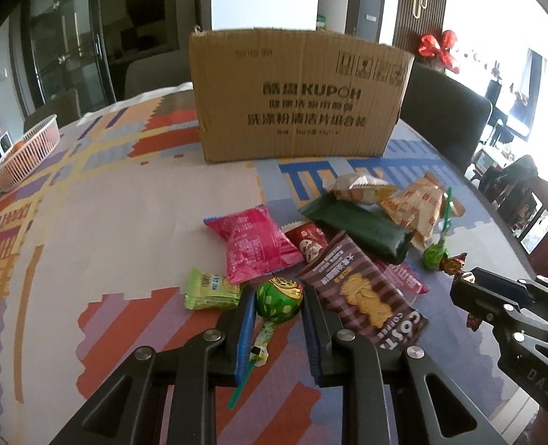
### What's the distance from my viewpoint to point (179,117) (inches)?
about 14.4 in

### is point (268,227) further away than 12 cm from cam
yes

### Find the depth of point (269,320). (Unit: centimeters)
about 10.6 cm

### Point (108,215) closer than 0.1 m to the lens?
no

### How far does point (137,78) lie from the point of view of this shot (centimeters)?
about 56.1 cm

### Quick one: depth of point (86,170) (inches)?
about 10.5 in

